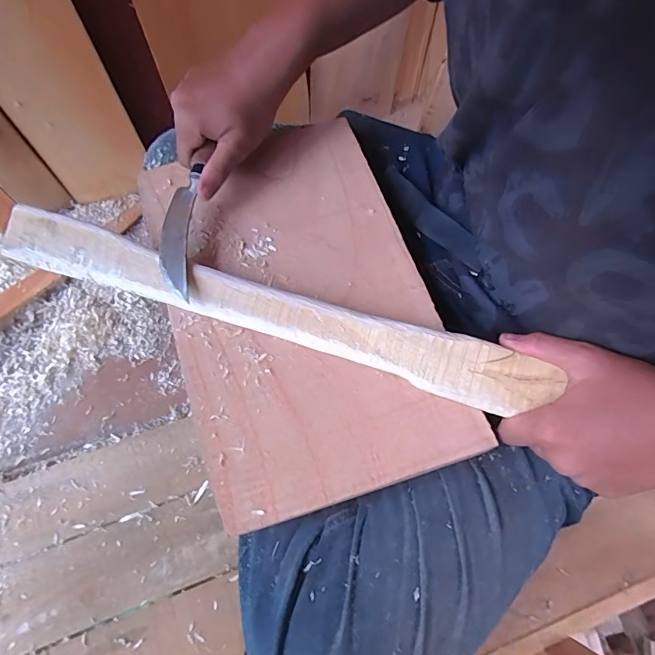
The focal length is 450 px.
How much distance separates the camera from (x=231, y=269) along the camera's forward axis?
377mm

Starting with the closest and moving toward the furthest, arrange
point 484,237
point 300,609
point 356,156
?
1. point 300,609
2. point 484,237
3. point 356,156

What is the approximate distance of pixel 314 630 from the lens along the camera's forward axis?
27.2 cm

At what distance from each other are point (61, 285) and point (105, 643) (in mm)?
423

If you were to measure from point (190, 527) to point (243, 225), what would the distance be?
1.117 ft

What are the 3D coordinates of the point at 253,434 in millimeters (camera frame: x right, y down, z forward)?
(-53, 78, 323)

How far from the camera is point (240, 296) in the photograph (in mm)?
345

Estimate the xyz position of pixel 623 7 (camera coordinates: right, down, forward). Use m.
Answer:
(0.105, -0.114, 0.165)

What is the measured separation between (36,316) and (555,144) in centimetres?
60.4

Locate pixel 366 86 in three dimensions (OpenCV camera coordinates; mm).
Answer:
(56, -344, 653)

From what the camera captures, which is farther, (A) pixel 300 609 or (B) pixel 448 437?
(B) pixel 448 437

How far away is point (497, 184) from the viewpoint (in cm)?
30.4

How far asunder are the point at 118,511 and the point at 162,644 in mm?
144

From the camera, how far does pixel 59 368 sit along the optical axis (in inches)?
21.75

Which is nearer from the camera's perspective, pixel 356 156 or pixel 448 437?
pixel 448 437

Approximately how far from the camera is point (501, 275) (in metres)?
0.335

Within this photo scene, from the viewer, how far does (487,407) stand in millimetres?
321

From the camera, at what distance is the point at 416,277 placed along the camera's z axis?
0.375 m

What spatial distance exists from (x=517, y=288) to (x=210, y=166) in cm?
25.8

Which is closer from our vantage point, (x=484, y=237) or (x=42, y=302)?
(x=484, y=237)

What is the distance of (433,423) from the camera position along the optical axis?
0.328m

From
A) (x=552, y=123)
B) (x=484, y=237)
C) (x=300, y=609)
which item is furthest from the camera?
(x=484, y=237)

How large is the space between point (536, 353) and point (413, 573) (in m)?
0.169
